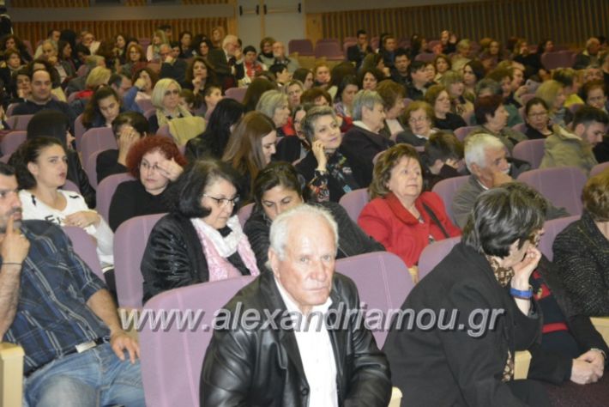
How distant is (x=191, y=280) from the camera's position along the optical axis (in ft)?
9.91

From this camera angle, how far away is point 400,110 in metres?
6.83

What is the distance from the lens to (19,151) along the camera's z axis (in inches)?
151

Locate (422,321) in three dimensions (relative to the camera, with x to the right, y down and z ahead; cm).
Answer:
(34, 34, 245)

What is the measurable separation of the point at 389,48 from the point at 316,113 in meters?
8.17

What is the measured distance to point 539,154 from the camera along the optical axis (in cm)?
578

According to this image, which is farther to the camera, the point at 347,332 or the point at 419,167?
the point at 419,167

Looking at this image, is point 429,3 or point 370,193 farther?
point 429,3

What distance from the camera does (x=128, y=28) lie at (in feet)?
54.1

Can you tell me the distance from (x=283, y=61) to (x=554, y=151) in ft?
21.5

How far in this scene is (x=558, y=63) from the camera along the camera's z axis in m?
12.7

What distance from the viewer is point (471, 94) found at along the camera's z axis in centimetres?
848

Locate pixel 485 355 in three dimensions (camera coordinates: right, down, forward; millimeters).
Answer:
(497, 417, 2340)

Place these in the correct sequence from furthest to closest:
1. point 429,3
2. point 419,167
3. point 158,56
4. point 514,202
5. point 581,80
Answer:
point 429,3 → point 158,56 → point 581,80 → point 419,167 → point 514,202

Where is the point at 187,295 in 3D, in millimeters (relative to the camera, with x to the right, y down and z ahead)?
(-334, 263, 2432)

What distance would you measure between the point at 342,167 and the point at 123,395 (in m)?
2.52

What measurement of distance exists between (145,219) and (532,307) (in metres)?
1.53

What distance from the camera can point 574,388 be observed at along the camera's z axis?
2771mm

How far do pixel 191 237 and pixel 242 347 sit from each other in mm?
1011

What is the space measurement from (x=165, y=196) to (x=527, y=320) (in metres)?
1.36

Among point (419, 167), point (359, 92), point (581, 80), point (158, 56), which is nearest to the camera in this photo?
point (419, 167)

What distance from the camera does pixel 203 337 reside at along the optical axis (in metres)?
2.45

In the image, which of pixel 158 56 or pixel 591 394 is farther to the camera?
pixel 158 56
